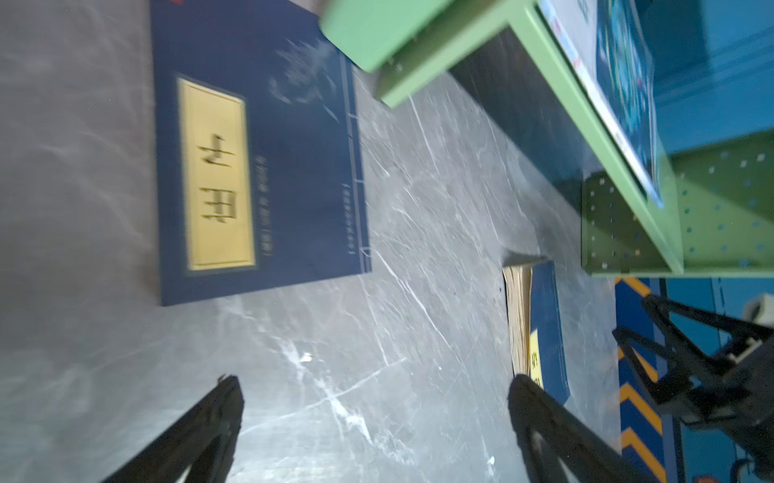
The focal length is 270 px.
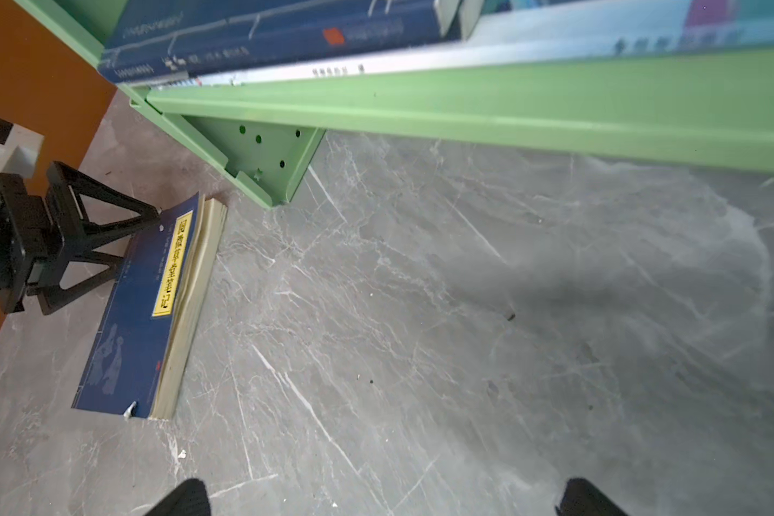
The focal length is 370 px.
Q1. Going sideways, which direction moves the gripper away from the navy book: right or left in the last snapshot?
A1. Right.

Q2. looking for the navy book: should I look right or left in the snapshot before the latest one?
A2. Left.

